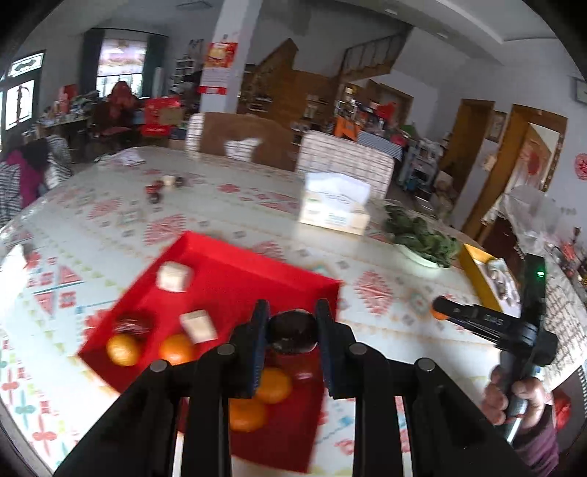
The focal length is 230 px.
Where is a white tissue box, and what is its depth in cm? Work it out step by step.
Location: (329, 211)
Edge pixels: (332, 229), (338, 195)
Size in pixels = √((338 − 332)² + (229 − 195)²) = 35 px
Physical size ≈ 7.0 cm
Depth = focal length × physical size ÷ size in pixels = 230 × 7.0 ÷ 35 = 46.0 cm
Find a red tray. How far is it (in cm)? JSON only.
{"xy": [233, 277], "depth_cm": 29.8}
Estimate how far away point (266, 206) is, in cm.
48.1
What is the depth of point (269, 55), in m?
2.756
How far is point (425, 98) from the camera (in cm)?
328.1
